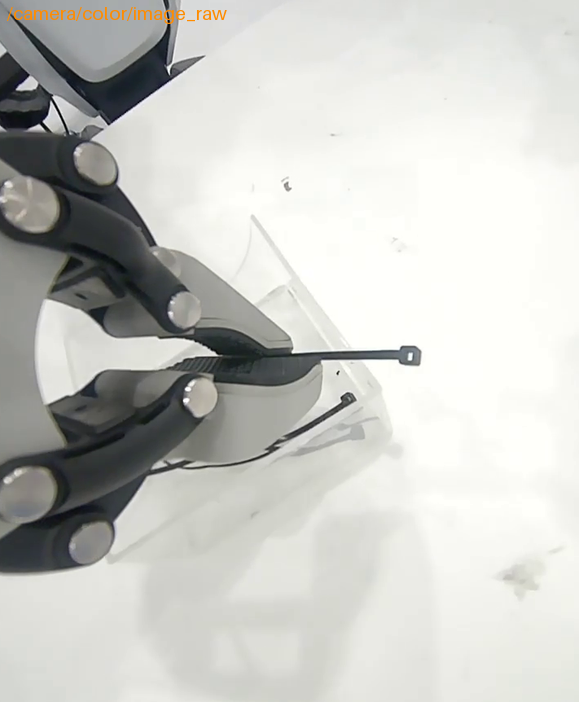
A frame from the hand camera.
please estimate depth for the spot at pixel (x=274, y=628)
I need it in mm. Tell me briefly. Roughly 121 mm.
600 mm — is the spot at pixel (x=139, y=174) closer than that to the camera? Yes
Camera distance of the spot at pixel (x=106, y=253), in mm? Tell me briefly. Approximately 72 mm.
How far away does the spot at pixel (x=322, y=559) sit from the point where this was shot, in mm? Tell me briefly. 126 mm.
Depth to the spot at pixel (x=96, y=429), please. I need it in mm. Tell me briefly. Roughly 75 mm.
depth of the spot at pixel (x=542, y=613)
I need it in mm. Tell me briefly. Depth: 101 mm.
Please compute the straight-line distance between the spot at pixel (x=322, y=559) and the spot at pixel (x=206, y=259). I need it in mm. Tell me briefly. Straight line: 151 mm.
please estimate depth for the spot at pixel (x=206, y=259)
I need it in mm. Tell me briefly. Depth: 206 mm.
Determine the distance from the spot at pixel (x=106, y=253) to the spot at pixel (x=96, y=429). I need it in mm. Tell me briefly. Straight line: 34 mm.
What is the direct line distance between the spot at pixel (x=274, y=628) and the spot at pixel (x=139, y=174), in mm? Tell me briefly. ~275 mm
